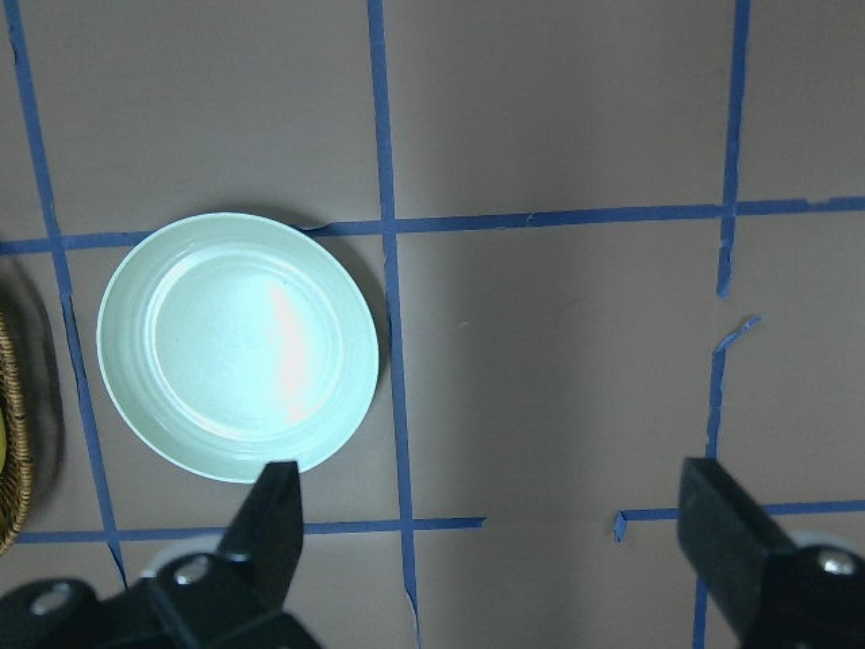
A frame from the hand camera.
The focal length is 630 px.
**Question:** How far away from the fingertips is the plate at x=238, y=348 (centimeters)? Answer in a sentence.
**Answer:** I'd put it at 34 cm.

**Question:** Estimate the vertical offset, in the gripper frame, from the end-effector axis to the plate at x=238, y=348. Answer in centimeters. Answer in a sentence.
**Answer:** Go 4 cm down.

